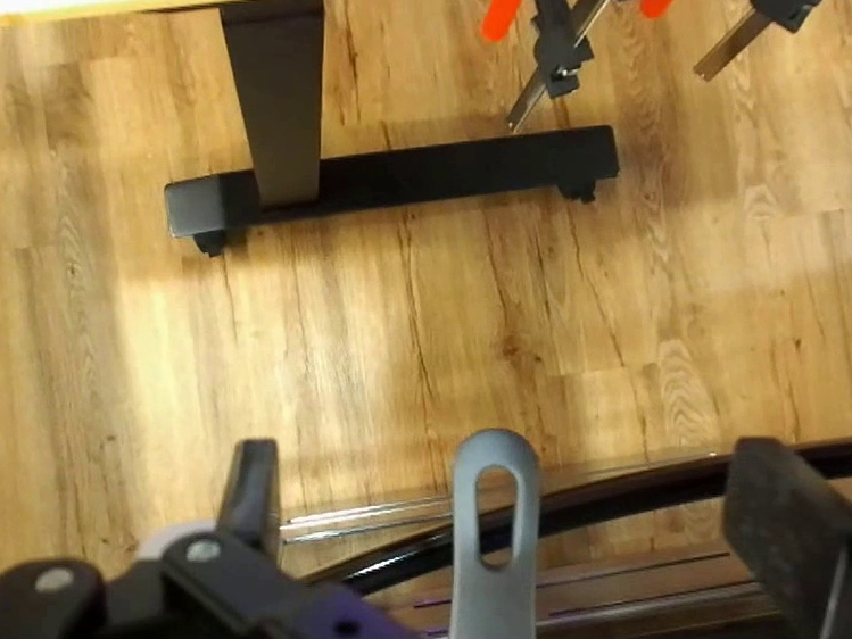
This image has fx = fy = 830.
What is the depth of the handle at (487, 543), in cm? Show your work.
True size: about 2.7 cm
Opposite edges: (453, 542), (537, 545)
Size in the image = sqrt((537 - 453)^2 + (545 - 542)^2) = 84 px
Distance from the camera = focal length * true size / size in the image = 830 * 2.7 / 84 = 26.7 cm
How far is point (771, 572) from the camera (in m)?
0.144
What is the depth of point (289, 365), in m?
1.269
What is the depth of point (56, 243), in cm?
125.8
